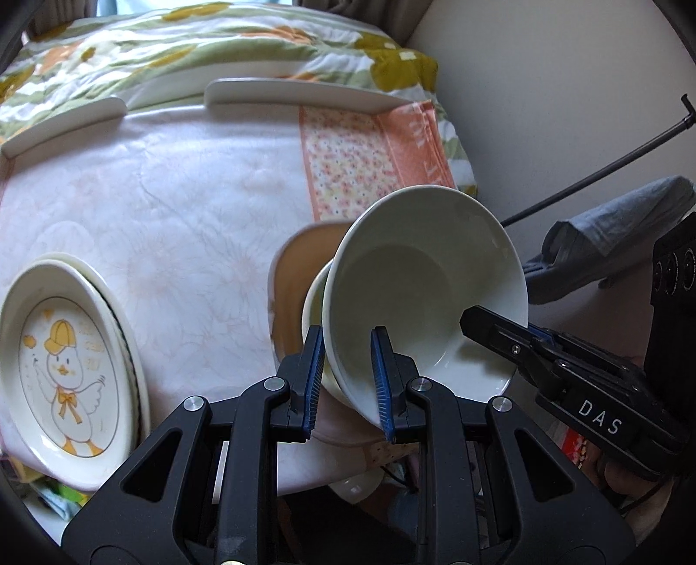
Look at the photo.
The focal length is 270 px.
Along the depth axis, point 261,233 lies beyond point 150,301 by 0.051 m.
Taking the large white bowl at 417,287 as the reference, the white cloth at 195,209 is farther away by 0.055 m.
Of the two, point 153,257 and point 421,330, the one nearest the camera is point 421,330.
